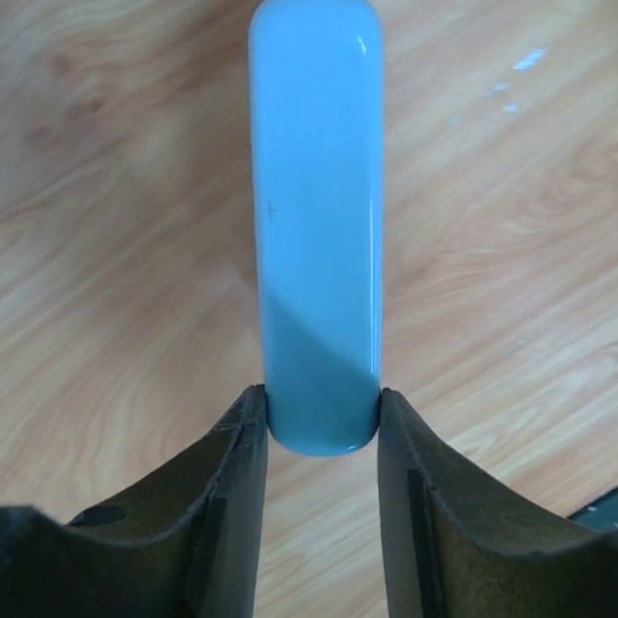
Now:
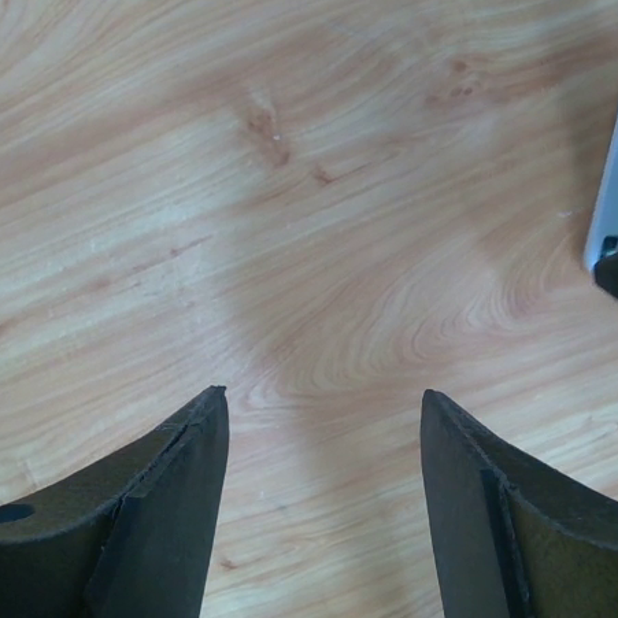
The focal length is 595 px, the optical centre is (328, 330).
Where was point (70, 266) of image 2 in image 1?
out of view
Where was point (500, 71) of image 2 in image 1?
[142, 55]
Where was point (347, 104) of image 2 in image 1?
out of view
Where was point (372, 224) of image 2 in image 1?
[29, 341]
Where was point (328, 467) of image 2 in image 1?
hidden
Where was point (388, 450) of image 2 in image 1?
hidden
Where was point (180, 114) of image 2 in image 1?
out of view
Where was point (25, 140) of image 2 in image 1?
out of view
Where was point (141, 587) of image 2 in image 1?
on the gripper
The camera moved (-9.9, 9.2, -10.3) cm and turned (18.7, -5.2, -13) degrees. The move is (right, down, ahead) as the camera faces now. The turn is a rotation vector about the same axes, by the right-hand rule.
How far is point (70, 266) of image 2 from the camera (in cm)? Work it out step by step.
Match in image 1: out of view, so can't triangulate
Depth ≈ 27.3 cm
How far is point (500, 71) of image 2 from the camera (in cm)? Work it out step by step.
Match in image 1: (142, 55)
Lens distortion: small
With the camera's turn undone = (142, 55) rotated by (-18.7, 5.2, 13) degrees = (252, 244)
Parallax in x = 252 − 500 = -248 px
Pixels from centre = 252 − 328 = -76 px
Depth = (focal length × move right − pixels from centre × move ahead) ÷ parallax = (595 × (-9.9) − (-76) × (-10.3)) ÷ (-248) = (-5890.5 − 782.8) ÷ (-248) = -6673.3 ÷ (-248) = 26.9 cm
